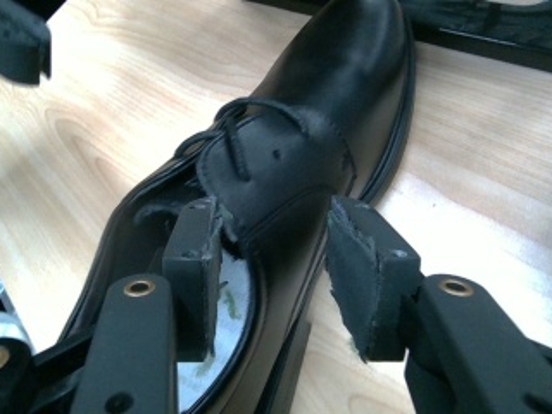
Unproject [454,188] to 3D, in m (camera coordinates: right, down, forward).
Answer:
(0.093, -0.009, 0.204)

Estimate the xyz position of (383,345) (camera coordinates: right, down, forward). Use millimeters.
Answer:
(22, 29, 80)

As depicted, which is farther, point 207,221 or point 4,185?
point 4,185

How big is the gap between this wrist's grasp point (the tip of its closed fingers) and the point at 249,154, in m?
0.024

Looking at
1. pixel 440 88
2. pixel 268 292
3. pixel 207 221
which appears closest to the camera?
pixel 207 221

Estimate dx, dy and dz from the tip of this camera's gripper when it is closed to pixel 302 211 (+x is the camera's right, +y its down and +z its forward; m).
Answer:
(0.009, -0.005, 0.009)

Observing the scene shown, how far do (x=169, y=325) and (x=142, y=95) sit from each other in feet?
1.001

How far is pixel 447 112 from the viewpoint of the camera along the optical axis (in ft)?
0.732

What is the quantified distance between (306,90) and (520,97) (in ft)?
0.412

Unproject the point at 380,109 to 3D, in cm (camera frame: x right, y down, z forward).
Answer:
(5.1, -4.8, 19.1)

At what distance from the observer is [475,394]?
5.1 cm

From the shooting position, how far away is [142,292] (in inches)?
2.67

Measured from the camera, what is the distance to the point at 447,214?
200 millimetres

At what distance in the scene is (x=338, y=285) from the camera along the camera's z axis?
0.312 feet

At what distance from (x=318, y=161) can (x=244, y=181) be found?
0.126 feet

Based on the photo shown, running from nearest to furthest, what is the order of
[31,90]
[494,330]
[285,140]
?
1. [494,330]
2. [285,140]
3. [31,90]

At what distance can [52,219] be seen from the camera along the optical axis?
29.6 cm

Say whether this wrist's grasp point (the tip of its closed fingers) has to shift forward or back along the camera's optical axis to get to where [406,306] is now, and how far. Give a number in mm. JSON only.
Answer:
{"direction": "back", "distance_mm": 38}

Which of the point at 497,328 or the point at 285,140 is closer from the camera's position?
the point at 497,328

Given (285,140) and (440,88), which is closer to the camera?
(285,140)

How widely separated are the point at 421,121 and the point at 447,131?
16mm

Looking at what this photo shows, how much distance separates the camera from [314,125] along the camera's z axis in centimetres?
14.6

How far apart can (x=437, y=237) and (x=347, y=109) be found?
3.19 inches

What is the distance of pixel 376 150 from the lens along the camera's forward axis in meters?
0.195

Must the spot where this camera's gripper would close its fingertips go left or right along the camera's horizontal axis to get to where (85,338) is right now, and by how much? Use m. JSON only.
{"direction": "left", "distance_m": 0.032}

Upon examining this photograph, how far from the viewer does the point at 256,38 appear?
303 mm

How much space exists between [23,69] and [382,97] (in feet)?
0.553
